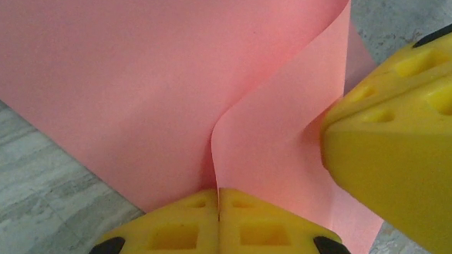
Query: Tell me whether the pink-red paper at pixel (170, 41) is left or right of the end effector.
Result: left
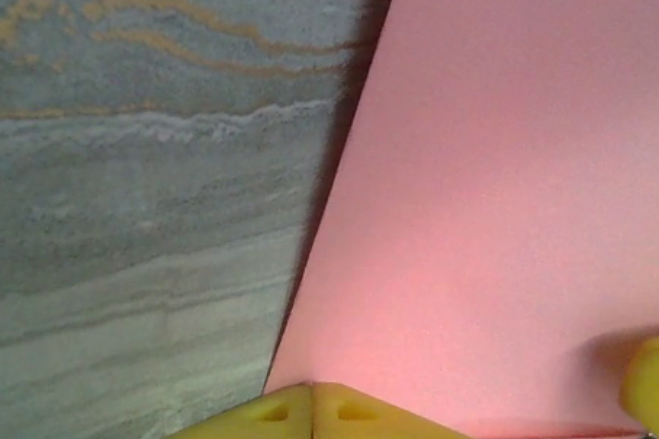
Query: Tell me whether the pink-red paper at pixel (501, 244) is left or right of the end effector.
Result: right
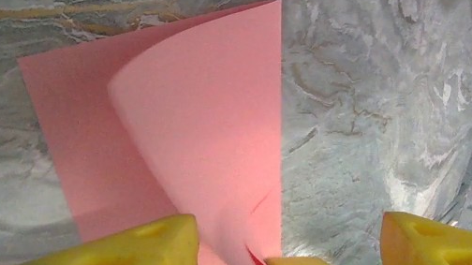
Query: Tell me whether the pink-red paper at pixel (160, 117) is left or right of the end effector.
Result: left
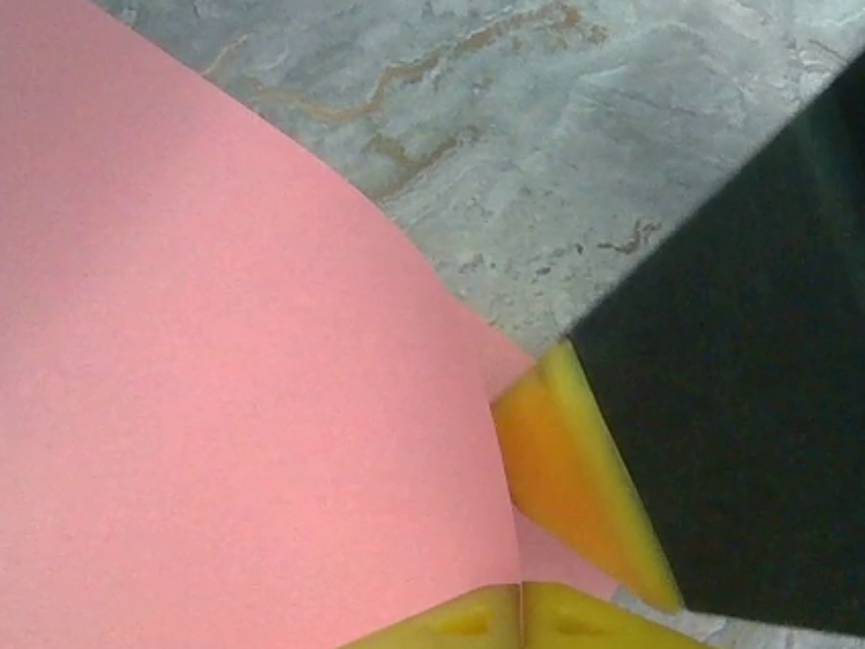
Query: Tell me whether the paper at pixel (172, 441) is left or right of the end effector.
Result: left
